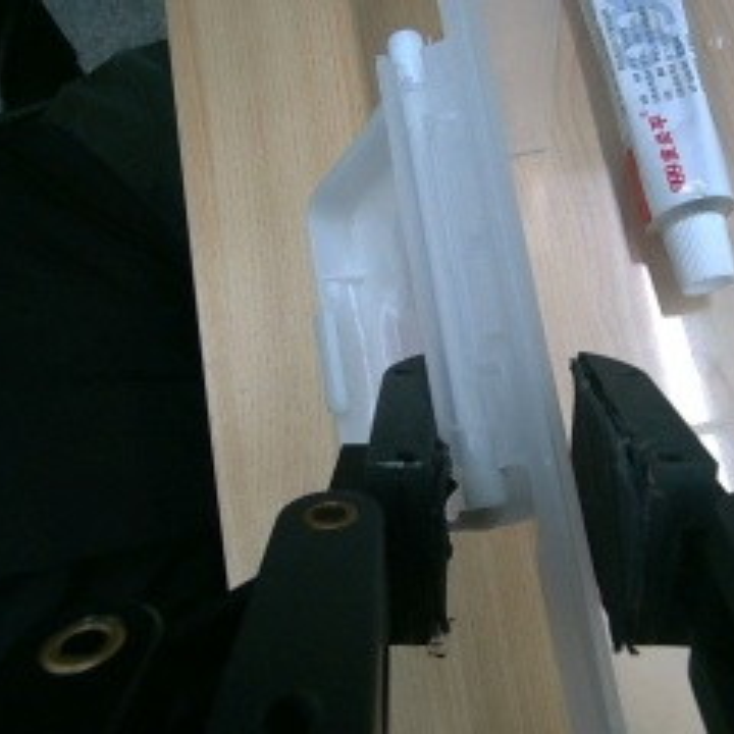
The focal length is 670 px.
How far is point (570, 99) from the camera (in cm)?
18.7
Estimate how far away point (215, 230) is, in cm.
19.4
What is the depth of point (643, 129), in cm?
16.2
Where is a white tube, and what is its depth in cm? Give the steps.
Location: (662, 129)
Opposite edges: (631, 151), (713, 127)
Apparent size = √((713 − 631)² + (151 − 127)²) = 85 px
Actual size ≈ 2.0 cm
Distance from the camera = focal length × actual size / apparent size = 670 × 2.0 / 85 = 15.8 cm
